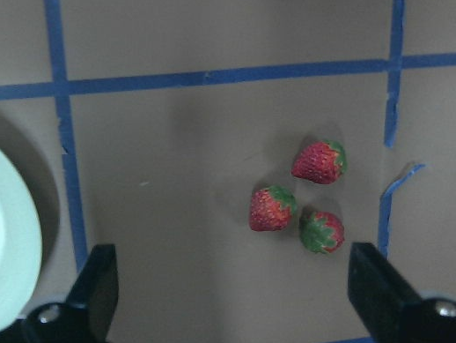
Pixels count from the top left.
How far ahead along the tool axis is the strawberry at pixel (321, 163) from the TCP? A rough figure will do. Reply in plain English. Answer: Around 13 cm forward.
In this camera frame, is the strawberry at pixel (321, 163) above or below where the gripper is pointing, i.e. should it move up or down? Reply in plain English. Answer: Shift up.
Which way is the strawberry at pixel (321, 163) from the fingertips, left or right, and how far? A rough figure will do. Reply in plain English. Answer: Something like 7 cm right.
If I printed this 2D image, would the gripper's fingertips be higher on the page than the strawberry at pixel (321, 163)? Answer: No.
